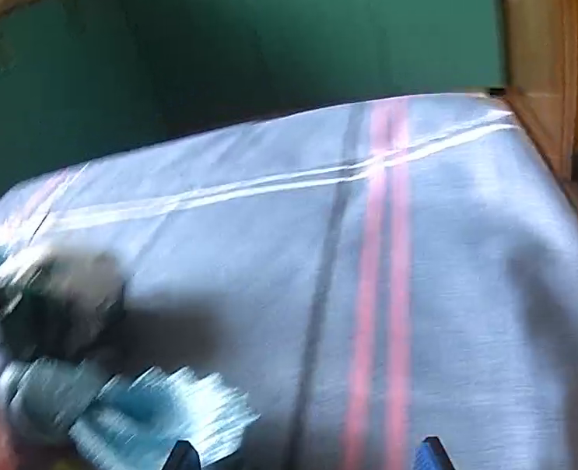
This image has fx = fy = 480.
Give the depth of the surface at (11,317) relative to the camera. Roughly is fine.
That's 19 cm.
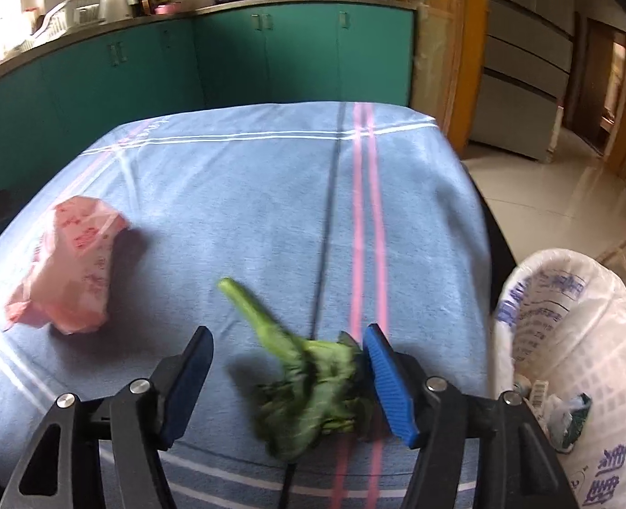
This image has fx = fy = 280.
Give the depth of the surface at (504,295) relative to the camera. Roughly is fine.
That's 16 cm.
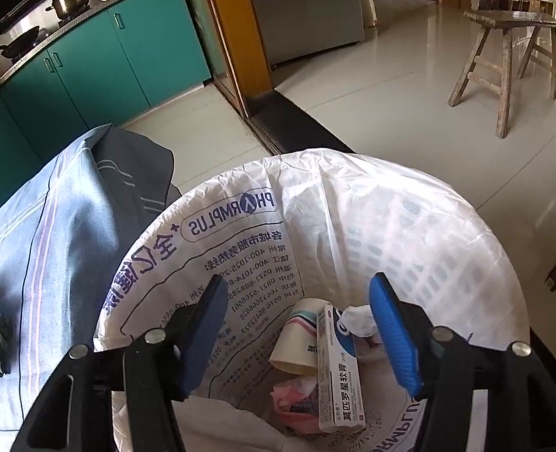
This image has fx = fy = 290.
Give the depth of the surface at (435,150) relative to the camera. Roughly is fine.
That's 86 cm.
